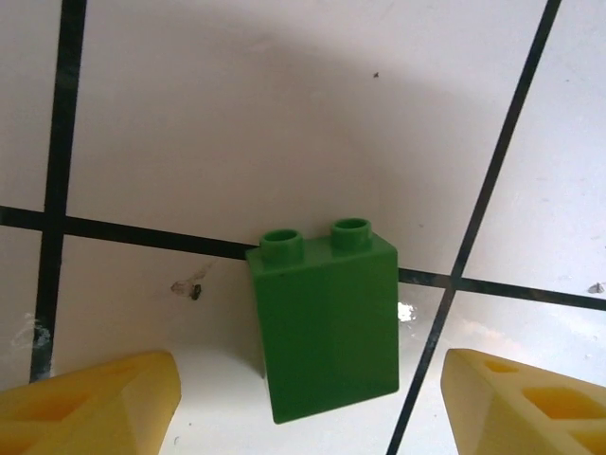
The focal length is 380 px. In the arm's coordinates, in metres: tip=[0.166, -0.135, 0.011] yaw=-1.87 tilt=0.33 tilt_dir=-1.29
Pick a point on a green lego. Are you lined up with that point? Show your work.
Green lego: pixel (325, 289)
Going straight down, the gripper lands at: (306, 366)
Error right in the picture ≈ 0.002 m
Error up in the picture ≈ 0.025 m
Picture right, in the arm's axes = (cos(yaw), sin(yaw)) = (cos(-1.87), sin(-1.87)) = (-0.295, -0.956)
Picture up, in the arm's axes = (-sin(yaw), cos(yaw)) = (0.956, -0.295)
Move = error right × picture right + error up × picture up = 0.002 × (-0.295, -0.956) + 0.025 × (0.956, -0.295) = (0.023, -0.009) m
Goal = tip + move = (0.166, -0.135) + (0.023, -0.009) = (0.189, -0.144) m
Length of the move = √(0.023² + (-0.009)²) = 0.025 m
Lined up (within 0.02 m)? 0.025 ≥ 0.02, so no
